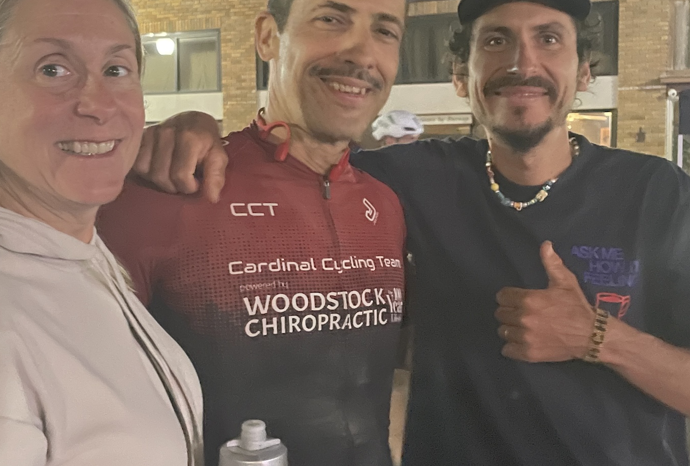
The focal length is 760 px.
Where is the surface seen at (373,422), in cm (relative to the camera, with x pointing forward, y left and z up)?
(149, -6, -37)

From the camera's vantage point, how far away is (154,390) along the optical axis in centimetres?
100

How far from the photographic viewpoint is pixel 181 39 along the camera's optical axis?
9.27 metres

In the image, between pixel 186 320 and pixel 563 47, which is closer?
pixel 186 320

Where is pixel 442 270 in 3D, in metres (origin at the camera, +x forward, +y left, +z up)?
(1.61, -0.20, -0.08)

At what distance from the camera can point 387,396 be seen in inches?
61.5

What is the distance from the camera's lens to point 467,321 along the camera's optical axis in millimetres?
1570

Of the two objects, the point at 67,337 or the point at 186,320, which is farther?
the point at 186,320

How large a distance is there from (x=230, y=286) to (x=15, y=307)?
1.82ft

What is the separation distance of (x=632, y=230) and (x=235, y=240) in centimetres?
78

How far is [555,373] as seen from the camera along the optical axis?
59.8 inches

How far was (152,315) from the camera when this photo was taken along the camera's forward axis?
1.36m

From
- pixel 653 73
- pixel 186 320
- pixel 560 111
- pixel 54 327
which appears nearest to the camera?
pixel 54 327

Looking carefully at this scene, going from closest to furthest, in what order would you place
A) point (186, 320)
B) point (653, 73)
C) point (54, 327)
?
point (54, 327) < point (186, 320) < point (653, 73)

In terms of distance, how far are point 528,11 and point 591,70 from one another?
31 centimetres

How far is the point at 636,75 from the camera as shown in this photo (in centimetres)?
885

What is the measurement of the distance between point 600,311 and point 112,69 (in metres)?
0.97

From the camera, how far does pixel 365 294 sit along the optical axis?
1.50 m

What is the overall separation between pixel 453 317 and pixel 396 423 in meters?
0.29

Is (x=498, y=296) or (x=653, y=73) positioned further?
(x=653, y=73)

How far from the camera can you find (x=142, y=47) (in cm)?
121

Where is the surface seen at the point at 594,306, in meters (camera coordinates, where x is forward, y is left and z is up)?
(1.53, -0.48, -0.14)

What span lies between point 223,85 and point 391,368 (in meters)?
8.02
